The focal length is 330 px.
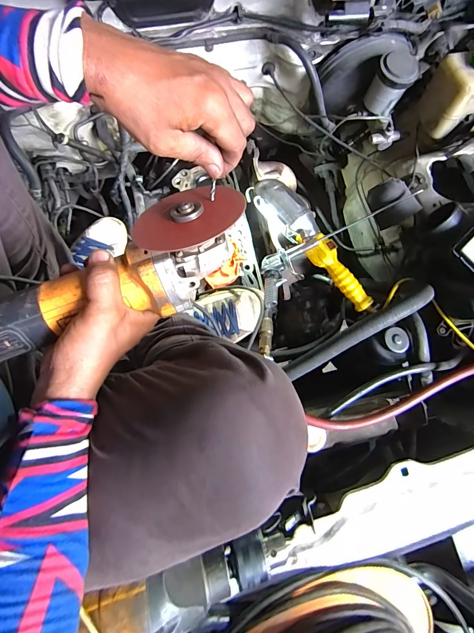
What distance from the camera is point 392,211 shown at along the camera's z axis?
54.5 cm

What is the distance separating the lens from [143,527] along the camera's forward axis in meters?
0.253

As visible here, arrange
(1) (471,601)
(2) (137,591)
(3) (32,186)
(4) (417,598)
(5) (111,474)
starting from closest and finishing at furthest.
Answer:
(5) (111,474) → (2) (137,591) → (1) (471,601) → (3) (32,186) → (4) (417,598)

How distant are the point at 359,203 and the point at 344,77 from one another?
0.294 m

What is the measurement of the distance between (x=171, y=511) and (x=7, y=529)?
4.35 inches

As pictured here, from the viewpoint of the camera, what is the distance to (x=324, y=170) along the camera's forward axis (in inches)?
30.58

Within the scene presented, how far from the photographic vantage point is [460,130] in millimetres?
522

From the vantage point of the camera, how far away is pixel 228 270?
0.702 m

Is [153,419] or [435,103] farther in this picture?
[435,103]

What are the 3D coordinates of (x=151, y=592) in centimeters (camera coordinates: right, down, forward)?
(-7.1, 22.2, 33.6)

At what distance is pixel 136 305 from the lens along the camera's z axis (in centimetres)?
31.1

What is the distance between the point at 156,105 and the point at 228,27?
1.649 feet

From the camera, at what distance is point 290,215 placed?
1.903ft

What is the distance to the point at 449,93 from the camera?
1.553ft

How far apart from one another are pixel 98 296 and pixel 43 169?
645mm

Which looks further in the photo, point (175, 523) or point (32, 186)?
point (32, 186)

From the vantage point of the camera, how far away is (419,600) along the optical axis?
682mm

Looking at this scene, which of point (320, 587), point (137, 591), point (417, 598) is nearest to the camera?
point (137, 591)

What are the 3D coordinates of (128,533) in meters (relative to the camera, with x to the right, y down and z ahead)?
(-0.073, 0.139, 0.262)

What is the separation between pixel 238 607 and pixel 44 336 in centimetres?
35.9

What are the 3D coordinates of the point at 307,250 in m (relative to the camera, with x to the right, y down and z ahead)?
(0.130, -0.132, 0.579)

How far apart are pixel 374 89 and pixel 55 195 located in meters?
0.729

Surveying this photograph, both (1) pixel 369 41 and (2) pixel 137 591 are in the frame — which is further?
(1) pixel 369 41
